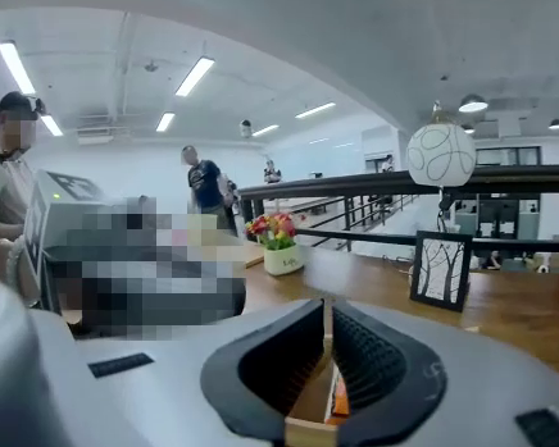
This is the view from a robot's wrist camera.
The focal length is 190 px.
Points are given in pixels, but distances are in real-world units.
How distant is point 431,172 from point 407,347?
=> 0.308 m.
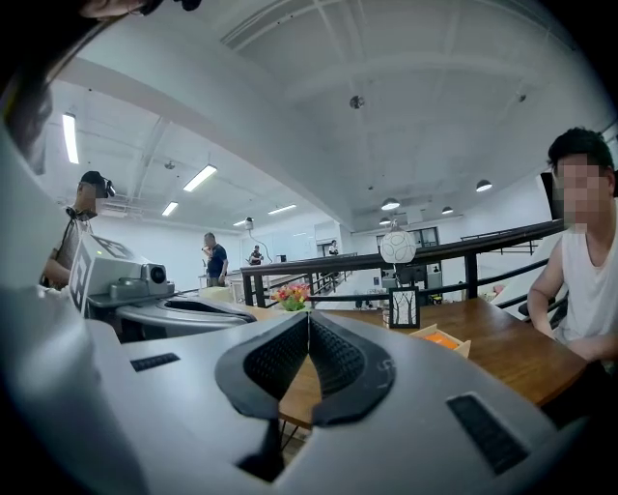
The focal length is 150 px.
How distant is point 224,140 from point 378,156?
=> 3.390 m.
